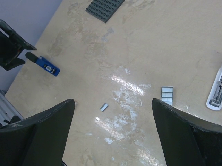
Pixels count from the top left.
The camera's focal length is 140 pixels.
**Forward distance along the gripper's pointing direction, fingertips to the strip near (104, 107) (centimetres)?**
13.3 cm

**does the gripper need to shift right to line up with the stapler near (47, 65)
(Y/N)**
N

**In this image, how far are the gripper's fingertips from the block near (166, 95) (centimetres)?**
24.5 cm

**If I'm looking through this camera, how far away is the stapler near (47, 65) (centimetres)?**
50.9 cm

